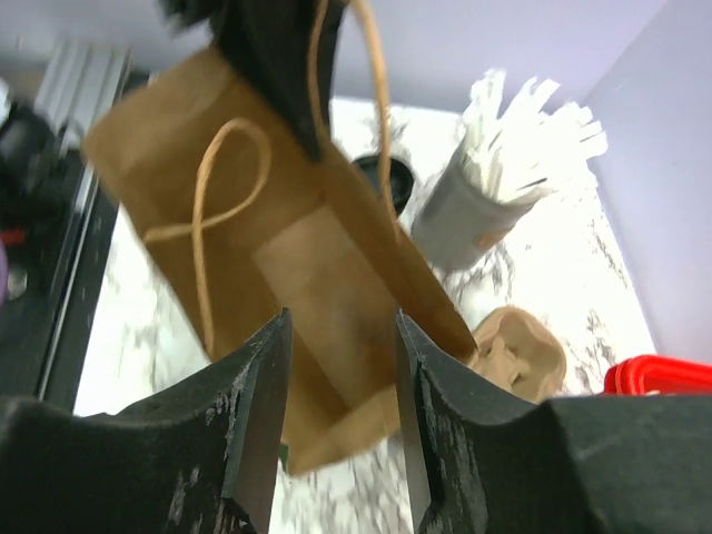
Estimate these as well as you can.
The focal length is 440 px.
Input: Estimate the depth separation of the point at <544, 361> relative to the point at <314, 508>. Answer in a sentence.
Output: Relative to the camera, the point at <544, 361> is deeper than the point at <314, 508> by 7.8 cm.
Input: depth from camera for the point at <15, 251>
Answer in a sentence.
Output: The distance between the lens and the point at <15, 251> is 46.5 cm.
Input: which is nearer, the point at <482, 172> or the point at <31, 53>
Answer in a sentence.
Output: Of the two, the point at <482, 172> and the point at <31, 53>, the one nearest the camera is the point at <482, 172>.
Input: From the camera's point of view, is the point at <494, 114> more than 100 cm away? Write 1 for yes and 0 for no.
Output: 0
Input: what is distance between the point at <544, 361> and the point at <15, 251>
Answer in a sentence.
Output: The distance of the point at <544, 361> from the point at <15, 251> is about 59.9 cm.
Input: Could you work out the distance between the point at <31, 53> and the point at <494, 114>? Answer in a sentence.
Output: The point at <494, 114> lies at a distance from the point at <31, 53> of about 61.9 cm.
